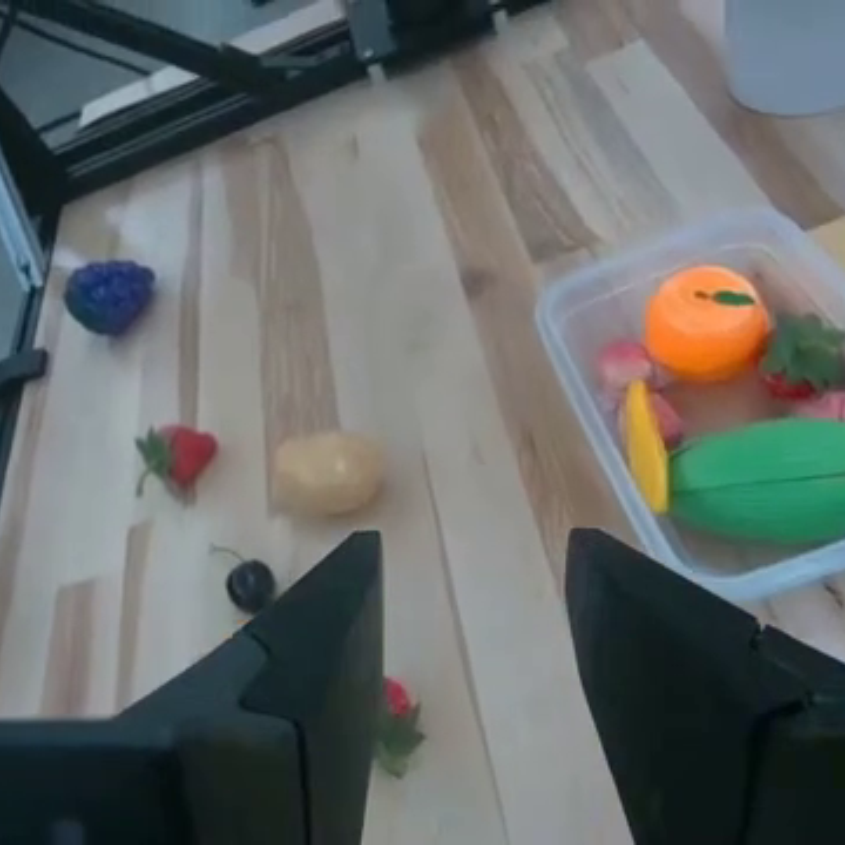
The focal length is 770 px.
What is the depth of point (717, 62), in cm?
50.1
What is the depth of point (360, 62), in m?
0.620
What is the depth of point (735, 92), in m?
0.471
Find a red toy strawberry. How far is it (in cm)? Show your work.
Pixel: (179, 449)
Opposite edges: (144, 460), (210, 460)
Apparent size = 210 − 144 = 66 px
Real size ≈ 3.6 cm
Distance from the camera = focal length × real size / apparent size = 770 × 3.6 / 66 = 42.0 cm
